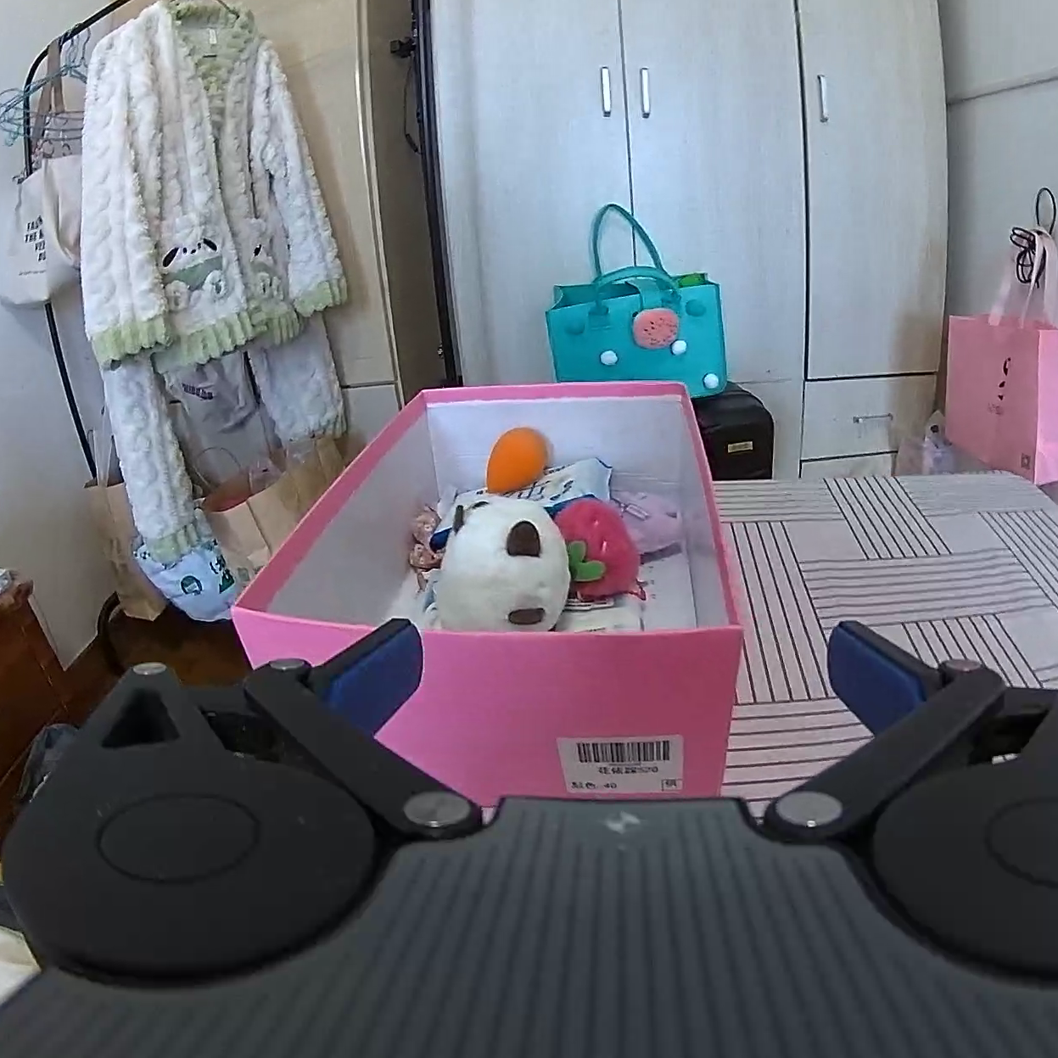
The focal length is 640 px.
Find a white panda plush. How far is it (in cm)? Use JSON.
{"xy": [501, 578], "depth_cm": 30.2}
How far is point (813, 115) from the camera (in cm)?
106.8
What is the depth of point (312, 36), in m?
0.97
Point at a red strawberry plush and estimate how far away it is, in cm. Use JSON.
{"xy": [603, 551], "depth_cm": 36.3}
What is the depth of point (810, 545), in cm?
46.4
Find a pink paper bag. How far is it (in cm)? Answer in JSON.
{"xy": [1005, 394], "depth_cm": 95.7}
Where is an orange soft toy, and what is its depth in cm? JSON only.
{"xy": [514, 457], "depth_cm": 46.2}
